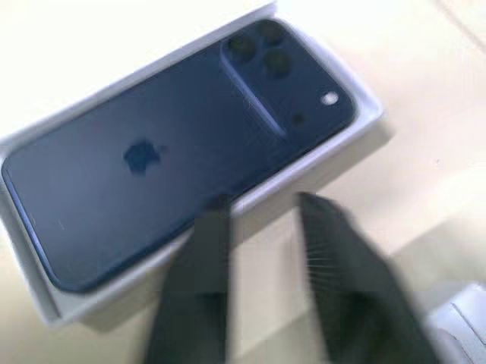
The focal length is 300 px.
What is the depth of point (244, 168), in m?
0.128
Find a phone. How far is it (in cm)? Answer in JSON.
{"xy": [165, 155], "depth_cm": 13.0}
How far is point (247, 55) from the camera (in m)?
0.153
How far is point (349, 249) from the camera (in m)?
0.069
